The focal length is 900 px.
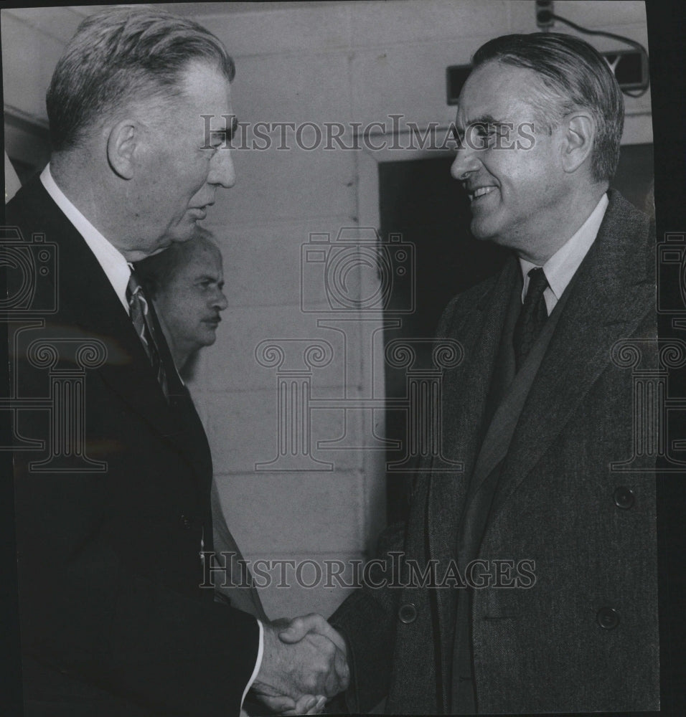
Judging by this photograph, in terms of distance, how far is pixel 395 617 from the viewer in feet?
4.70

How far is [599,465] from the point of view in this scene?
134 centimetres

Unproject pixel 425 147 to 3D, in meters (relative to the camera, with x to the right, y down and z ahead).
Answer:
(0.13, -0.34, 1.44)

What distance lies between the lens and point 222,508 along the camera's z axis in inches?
55.9

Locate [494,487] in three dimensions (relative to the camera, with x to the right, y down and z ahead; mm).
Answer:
(234, 199, 1388)

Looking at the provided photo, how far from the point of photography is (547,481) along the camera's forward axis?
134 centimetres

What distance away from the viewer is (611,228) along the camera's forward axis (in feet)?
4.55

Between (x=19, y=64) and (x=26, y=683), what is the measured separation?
96 cm

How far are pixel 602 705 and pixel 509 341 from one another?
1.86 ft

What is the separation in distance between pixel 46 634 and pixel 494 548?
68 centimetres

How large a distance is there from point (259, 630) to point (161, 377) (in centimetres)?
42

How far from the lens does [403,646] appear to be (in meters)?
1.42

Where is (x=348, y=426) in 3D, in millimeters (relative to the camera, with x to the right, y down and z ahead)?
(9, 107, 1420)

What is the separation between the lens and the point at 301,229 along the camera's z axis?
1434 millimetres

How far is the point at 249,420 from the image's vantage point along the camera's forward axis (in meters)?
1.42

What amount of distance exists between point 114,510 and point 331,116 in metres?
0.70

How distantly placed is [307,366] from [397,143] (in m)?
0.39

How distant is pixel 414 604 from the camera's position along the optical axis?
142 cm
